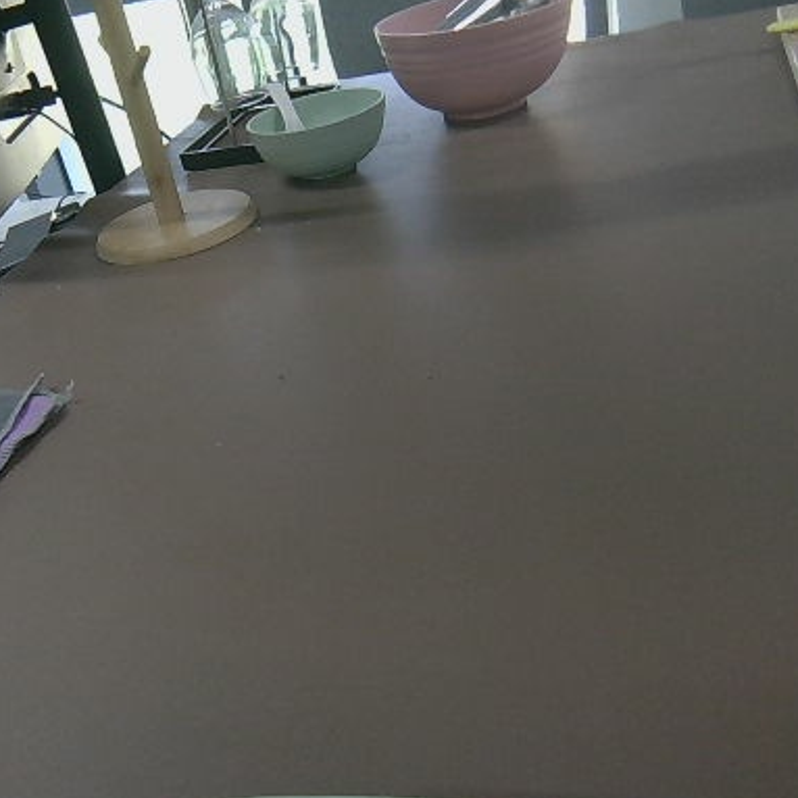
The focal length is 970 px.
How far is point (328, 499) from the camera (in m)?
0.475
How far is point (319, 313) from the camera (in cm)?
66.2
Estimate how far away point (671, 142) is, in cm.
79.3
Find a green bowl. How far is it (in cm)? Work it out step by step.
Location: (323, 157)
Endpoints: (258, 148), (382, 123)
Apparent size = √((382 - 258)² + (148 - 123)²) = 126 px
Actual size ≈ 11.7 cm
Depth = focal length · actual size / apparent size = 970 · 11.7 / 126 = 90.1 cm
